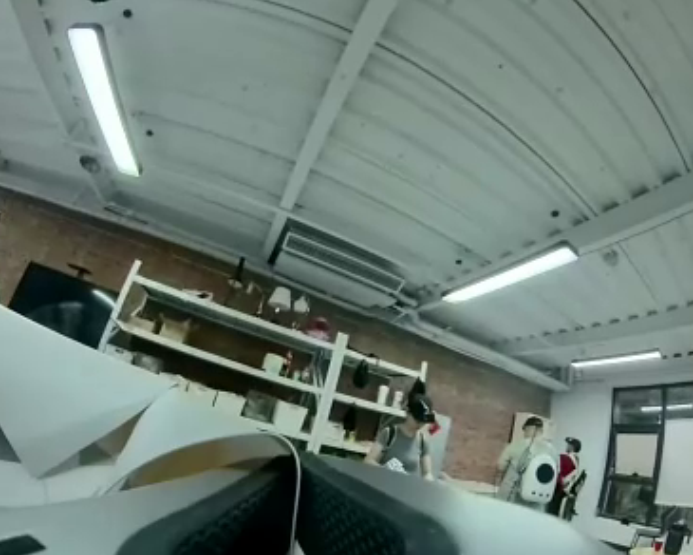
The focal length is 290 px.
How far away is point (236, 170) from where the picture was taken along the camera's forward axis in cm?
222.5

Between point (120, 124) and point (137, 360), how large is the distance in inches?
69.35

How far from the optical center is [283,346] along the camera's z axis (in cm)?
301.0

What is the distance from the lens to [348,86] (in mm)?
1272

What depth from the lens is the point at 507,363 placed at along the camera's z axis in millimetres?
4002

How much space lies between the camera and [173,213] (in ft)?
9.678

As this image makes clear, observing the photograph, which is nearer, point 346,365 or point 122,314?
point 122,314

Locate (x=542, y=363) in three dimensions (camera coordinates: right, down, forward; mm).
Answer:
(3480, 1400, 4547)

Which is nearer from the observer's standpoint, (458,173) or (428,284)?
(458,173)

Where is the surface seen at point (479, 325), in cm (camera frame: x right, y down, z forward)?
(193.8, 66.0, 403.9)

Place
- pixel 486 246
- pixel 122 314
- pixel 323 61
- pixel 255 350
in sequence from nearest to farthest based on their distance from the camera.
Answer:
pixel 323 61
pixel 122 314
pixel 486 246
pixel 255 350

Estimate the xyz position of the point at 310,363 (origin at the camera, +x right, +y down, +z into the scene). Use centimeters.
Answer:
(-37.7, 93.5, 299.2)

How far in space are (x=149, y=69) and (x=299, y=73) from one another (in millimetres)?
1000

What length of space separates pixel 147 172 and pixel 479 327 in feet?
15.129

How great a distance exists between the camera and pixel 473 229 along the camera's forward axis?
7.623 ft

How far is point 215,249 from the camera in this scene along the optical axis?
294.2cm

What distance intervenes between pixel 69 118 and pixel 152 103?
85.2 centimetres

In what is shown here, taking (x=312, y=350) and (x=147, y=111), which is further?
(x=312, y=350)

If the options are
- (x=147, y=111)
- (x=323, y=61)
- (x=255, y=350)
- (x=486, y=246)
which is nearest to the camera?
(x=323, y=61)

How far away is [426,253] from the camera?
2.799 metres

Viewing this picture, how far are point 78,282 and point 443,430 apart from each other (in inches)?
158.35

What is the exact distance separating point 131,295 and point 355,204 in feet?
7.477

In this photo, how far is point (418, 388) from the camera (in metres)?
2.735
